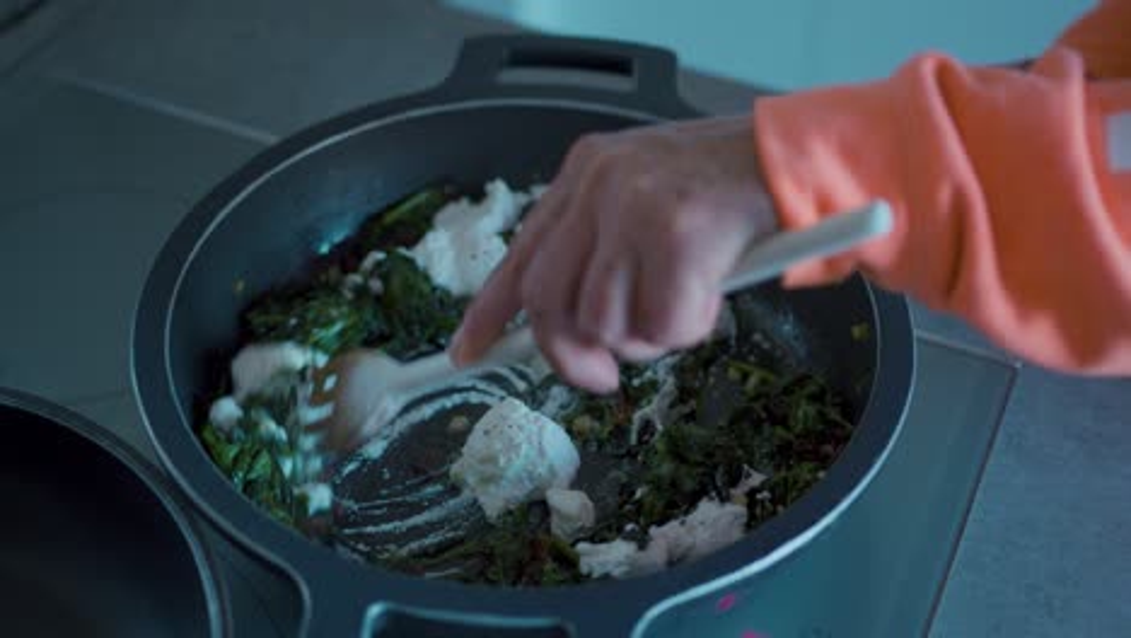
**Question:** Give the depth of the pan interior at (399, 170) relative to the camera. Use inches. Round it.
**Answer:** 35

**Question:** Distance of the spatula handle at (747, 264) from the lens in inches? Round it.
**Answer:** 24

**Question:** what is distance of the spot at pixel (1117, 199) to the camera
Use inches. Round it.
**Answer:** 23

**Question:** Find the distance between the spot at pixel (317, 513) and the camera. Use inches. Round it.
**Answer:** 31

**Question:** Determine whether the spot at pixel (721, 385) or the spot at pixel (764, 209) is closer to the camera.
**Answer:** spot at pixel (764, 209)

**Question:** Now find how far the pan interior at (399, 170) is from the spatula handle at (747, 264). Use inches. Round it.
**Answer:** 12

